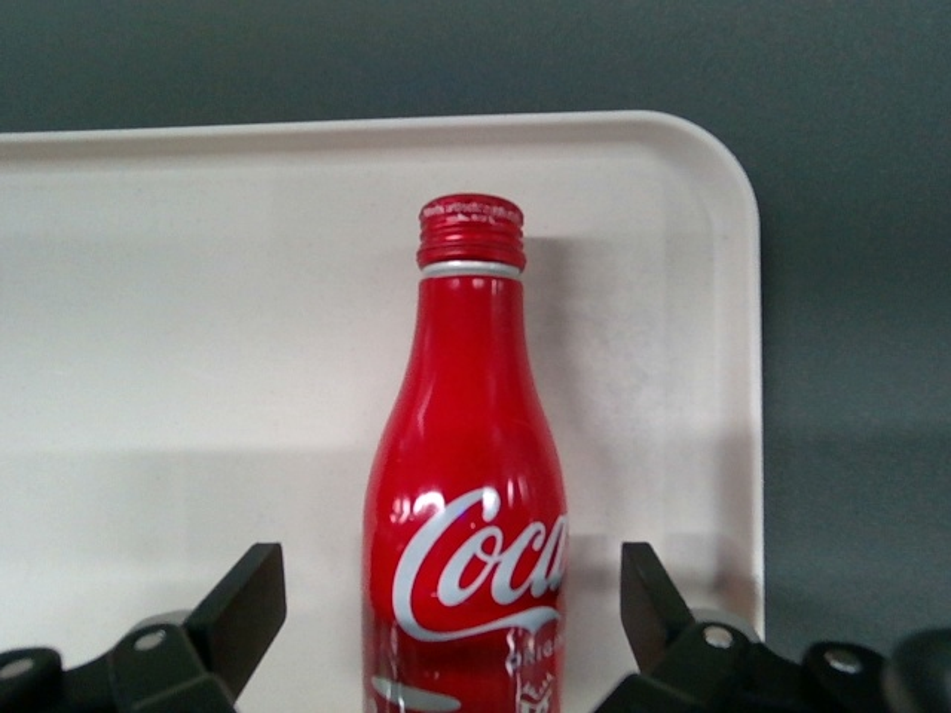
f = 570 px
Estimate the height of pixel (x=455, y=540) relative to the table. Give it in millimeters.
Around 45 millimetres.
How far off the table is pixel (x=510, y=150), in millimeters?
Around 0 millimetres.
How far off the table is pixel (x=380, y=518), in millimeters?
Around 39 millimetres.
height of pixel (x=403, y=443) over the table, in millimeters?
Around 38 millimetres.
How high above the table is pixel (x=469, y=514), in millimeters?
Around 45 millimetres.
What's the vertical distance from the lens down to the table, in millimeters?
Around 179 millimetres.
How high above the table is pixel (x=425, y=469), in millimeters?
Around 43 millimetres.
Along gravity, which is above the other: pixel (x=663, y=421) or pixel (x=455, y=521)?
Pixel (x=455, y=521).
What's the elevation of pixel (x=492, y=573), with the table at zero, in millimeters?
Around 44 millimetres.
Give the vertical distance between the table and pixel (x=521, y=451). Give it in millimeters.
Around 38 millimetres.
